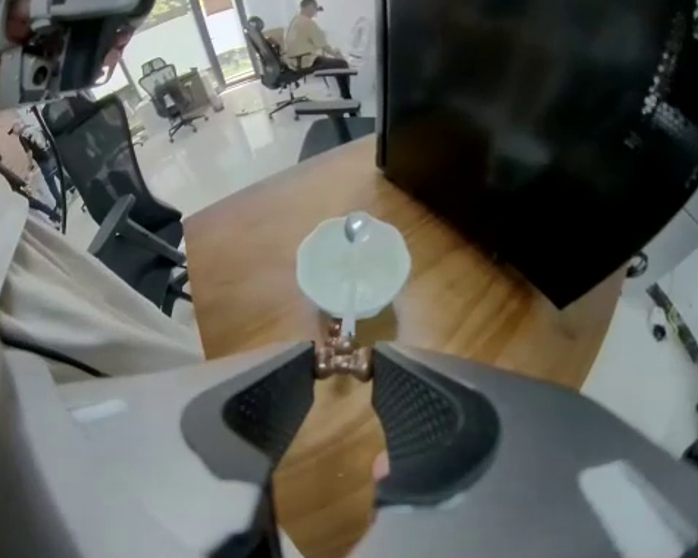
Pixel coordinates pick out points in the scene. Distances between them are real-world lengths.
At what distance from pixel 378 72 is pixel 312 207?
23.4 cm

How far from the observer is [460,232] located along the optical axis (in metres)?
0.311

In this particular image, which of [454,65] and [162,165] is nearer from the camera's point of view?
[454,65]

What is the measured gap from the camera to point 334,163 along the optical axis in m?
0.409

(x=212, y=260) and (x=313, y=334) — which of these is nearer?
(x=313, y=334)

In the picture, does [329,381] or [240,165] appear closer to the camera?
[329,381]

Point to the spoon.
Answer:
(349,298)

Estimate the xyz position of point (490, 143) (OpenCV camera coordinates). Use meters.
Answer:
(0.149, -0.135, 0.179)

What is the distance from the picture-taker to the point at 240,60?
102.51 inches

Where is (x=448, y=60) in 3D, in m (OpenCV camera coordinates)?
(0.105, -0.213, 0.145)

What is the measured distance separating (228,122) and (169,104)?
95.7 centimetres

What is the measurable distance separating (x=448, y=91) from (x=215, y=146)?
9.407 ft

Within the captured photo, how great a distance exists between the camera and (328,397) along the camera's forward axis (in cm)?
22.8

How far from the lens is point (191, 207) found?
160.3 cm

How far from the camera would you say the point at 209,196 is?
164.6cm

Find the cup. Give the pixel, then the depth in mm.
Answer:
[381, 266], 210 mm

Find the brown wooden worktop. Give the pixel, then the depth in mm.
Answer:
(485, 304), 259 mm

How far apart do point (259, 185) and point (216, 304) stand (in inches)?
9.84

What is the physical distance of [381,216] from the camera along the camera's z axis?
336mm

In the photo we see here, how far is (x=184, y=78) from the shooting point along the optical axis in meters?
1.948
